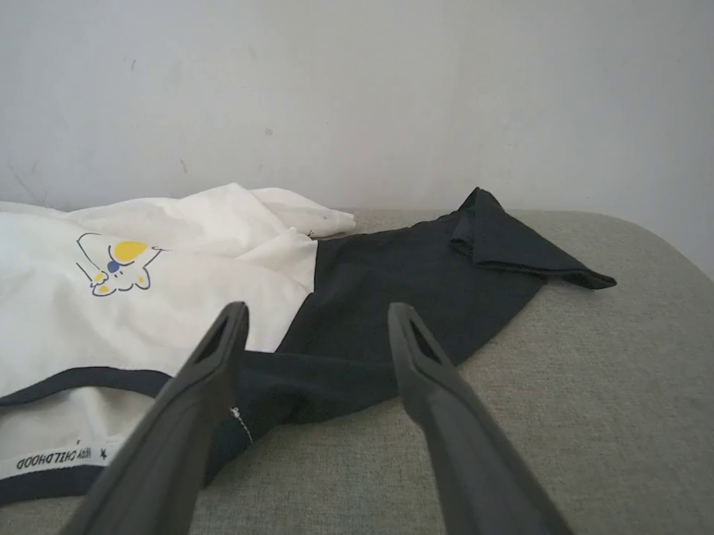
[request] how far is the pale wall at pixel (x=321, y=89) from the collar at pixel (x=30, y=465) in real life
1. 198 mm
2. 419 mm
3. 94 mm
[reply] 2
[request] The collar at pixel (x=30, y=465) or the pale wall at pixel (x=321, y=89), farther from camera?
1. the pale wall
2. the collar
[reply] 1
[request] Depth estimate for pixel (x=521, y=183), please.
1. 502 mm
2. 127 mm
3. 253 mm
4. 998 mm
[reply] 1
[request] In this picture, how far from the camera is pixel (x=117, y=305)?
1. 149 mm
2. 239 mm
3. 386 mm
[reply] 2
[request] How far are pixel (x=117, y=305) and pixel (x=175, y=464) from each other?
1. 455 mm
2. 224 mm
[reply] 2
